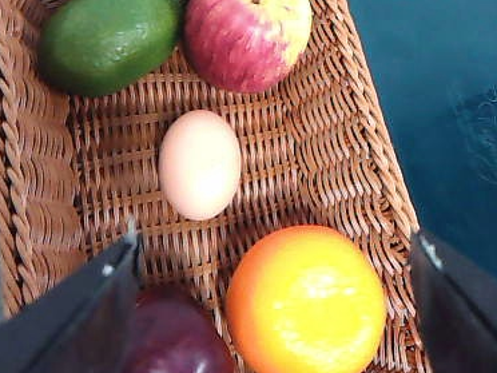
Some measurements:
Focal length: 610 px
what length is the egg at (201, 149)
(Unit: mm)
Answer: Approx. 59 millimetres
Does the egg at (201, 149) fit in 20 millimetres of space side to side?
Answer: Nope
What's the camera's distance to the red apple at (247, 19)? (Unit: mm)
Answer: Approx. 316 millimetres
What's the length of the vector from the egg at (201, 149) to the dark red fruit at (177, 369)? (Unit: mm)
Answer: Approx. 106 millimetres
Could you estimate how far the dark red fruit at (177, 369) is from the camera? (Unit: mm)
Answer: Approx. 254 millimetres
